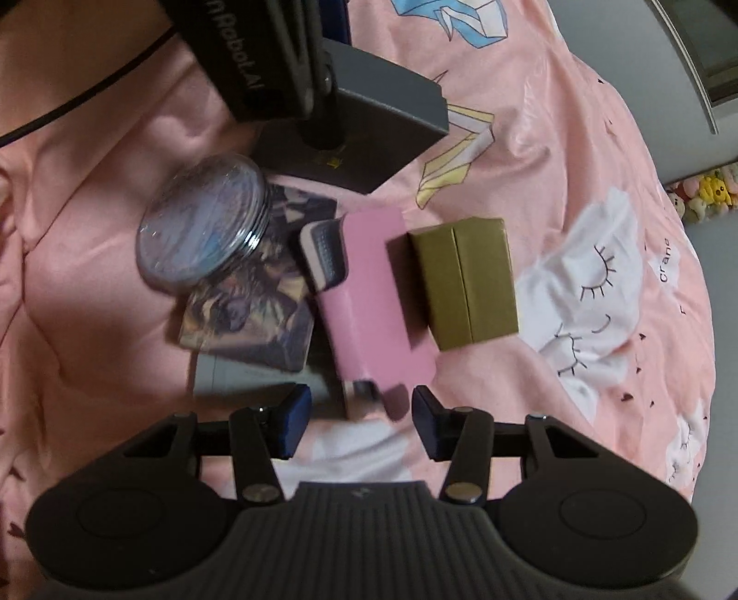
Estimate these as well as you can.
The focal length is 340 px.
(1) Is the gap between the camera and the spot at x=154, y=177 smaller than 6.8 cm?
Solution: Nope.
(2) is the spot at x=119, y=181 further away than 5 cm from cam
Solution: Yep.
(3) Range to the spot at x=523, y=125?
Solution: Approx. 20.1 cm.
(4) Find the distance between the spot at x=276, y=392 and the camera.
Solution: Approx. 16.1 cm.
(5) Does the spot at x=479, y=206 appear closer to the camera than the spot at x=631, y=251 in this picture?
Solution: Yep.
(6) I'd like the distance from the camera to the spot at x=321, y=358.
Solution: Approx. 16.7 cm.
